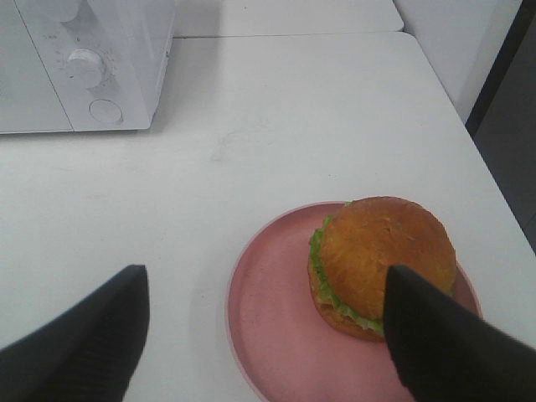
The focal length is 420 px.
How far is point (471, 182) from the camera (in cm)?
47.7
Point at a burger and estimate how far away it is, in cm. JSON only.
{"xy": [381, 265], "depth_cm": 29.1}
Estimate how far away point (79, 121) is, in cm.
50.6
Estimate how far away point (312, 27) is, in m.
0.713
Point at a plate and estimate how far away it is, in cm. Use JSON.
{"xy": [276, 309], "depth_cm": 36.9}
